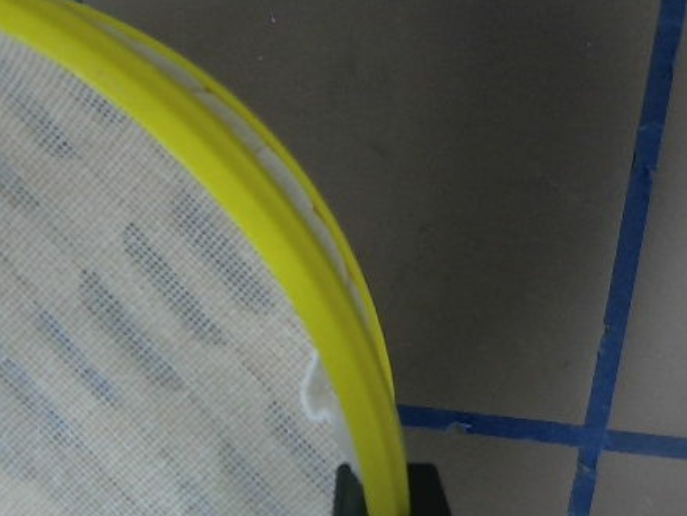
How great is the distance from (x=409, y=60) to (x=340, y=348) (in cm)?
19.4

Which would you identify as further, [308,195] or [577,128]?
[577,128]

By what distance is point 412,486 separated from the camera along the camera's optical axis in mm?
149

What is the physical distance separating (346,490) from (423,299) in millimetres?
176

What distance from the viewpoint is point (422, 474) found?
0.495 feet

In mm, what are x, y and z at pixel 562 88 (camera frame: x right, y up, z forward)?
(88, 68, 296)

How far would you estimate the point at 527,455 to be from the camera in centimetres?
32.8

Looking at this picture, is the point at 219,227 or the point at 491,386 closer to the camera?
the point at 219,227

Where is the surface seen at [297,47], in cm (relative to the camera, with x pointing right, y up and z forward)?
(-1.8, 8.5, 29.4)

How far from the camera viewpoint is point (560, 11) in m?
0.290

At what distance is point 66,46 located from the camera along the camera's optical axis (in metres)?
0.117

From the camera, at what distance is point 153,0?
291mm

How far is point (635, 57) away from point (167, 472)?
238 mm

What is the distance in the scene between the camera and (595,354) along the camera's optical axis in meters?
0.318

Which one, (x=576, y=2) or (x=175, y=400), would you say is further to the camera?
(x=576, y=2)

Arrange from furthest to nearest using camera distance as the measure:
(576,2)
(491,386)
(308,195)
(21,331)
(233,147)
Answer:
(491,386), (576,2), (21,331), (308,195), (233,147)

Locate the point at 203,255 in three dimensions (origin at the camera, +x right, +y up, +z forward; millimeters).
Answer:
(-30, 1, 155)

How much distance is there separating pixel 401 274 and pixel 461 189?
0.044 m

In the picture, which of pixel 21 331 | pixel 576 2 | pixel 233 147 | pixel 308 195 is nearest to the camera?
pixel 233 147

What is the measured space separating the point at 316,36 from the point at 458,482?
8.00 inches

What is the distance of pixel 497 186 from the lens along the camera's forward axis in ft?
0.998

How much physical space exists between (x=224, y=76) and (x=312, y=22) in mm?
42

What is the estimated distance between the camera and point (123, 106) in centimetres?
11.9
